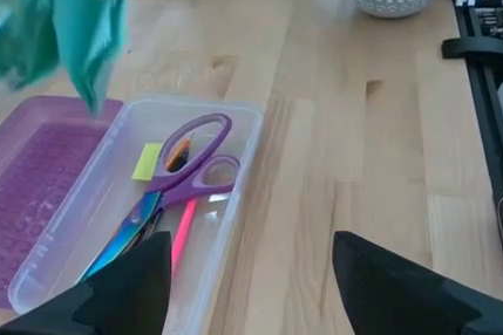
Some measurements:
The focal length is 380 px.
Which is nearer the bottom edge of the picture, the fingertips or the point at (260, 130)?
The fingertips

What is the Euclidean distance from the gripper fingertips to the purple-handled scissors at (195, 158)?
8.5 inches

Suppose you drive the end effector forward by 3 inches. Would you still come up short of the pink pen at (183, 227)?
Yes

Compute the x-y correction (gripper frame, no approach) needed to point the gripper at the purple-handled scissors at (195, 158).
1.3 inches to the left / 1.3 inches down

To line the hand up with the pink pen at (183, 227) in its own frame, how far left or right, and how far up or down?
1.6 inches to the left / 3.1 inches down

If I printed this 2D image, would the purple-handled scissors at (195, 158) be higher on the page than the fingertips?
Yes

